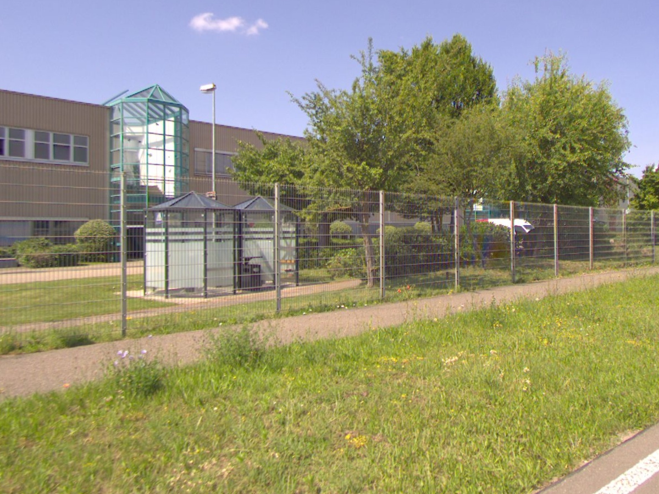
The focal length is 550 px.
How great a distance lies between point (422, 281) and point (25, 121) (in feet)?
102

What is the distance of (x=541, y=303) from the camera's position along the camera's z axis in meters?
9.87

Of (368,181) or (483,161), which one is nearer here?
(368,181)

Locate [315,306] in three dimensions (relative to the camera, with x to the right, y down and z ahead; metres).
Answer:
(-0.22, 1.00, 9.55)

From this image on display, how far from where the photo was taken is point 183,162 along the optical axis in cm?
4206

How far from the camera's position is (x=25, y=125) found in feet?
113

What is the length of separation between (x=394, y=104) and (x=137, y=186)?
3456cm

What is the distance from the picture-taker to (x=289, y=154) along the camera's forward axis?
72.1 feet

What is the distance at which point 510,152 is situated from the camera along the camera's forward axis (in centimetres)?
1585

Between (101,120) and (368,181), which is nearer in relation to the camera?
(368,181)

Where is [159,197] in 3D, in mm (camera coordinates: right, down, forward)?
(-11613, -3294, 37655)

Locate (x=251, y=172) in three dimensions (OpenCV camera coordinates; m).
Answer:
(-3.26, -3.03, 23.00)

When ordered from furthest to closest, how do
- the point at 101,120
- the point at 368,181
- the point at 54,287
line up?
the point at 101,120 > the point at 54,287 > the point at 368,181

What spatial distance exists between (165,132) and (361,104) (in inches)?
1353

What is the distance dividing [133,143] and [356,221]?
3996 cm

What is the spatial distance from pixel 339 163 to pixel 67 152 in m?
31.0

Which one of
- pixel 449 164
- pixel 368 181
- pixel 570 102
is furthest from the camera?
pixel 570 102

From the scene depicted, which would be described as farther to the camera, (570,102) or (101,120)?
(101,120)

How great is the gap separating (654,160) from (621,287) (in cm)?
4367

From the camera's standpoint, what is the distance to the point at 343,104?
11839 mm

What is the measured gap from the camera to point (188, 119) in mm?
40214

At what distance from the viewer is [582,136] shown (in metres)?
19.8

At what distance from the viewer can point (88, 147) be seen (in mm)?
37153
